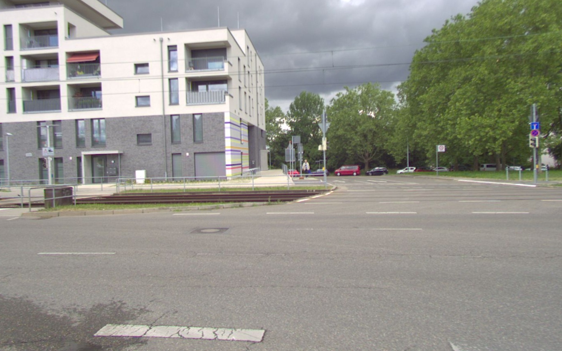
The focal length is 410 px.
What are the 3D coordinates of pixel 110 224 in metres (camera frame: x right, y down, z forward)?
(-4.48, 1.25, 10.52)

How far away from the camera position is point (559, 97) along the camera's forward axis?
131 ft

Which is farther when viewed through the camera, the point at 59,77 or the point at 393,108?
the point at 393,108

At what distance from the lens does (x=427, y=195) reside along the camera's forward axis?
1783cm

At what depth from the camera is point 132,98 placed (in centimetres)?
3576

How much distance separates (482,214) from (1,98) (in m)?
41.2

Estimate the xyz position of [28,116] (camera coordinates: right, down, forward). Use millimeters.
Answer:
(-23449, -5354, 36523)

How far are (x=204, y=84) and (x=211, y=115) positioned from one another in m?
3.86

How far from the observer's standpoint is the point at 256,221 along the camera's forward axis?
34.1ft

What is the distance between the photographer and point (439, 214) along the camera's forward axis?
37.4ft

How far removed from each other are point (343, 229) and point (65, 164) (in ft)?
114

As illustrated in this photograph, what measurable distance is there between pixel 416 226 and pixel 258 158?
150ft

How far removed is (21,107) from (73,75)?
5608mm

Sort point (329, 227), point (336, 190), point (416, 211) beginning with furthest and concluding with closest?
point (336, 190)
point (416, 211)
point (329, 227)

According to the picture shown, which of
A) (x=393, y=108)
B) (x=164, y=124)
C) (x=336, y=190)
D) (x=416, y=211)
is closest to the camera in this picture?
(x=416, y=211)

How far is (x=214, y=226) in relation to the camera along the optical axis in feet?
32.2

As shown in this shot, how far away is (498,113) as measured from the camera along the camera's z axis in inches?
1428

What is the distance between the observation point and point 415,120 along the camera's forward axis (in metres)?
53.2

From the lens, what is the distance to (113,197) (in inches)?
888

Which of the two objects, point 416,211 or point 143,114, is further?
point 143,114

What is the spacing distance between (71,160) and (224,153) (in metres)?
14.3

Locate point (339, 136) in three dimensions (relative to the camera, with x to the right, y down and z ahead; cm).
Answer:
(1119, -726, 7846)
